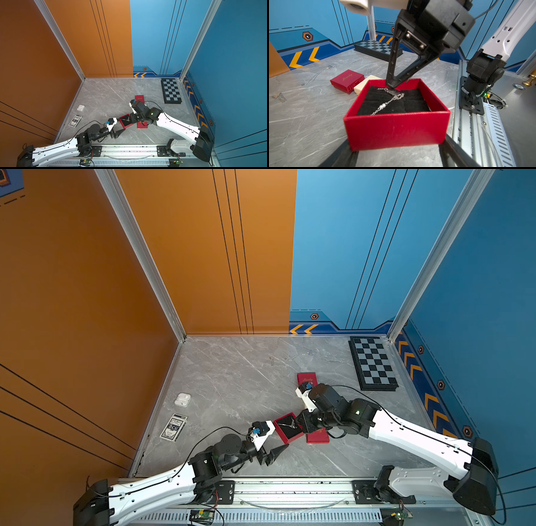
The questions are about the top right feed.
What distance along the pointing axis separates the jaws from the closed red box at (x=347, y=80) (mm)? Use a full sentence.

The axial distance from the jaws to the closed red box at (x=347, y=80) is 251 millimetres.

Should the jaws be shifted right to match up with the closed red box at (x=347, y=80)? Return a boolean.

false

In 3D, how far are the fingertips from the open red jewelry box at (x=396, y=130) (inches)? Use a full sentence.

The gap from the gripper tips to the open red jewelry box at (x=396, y=130) is around 1.2 inches.

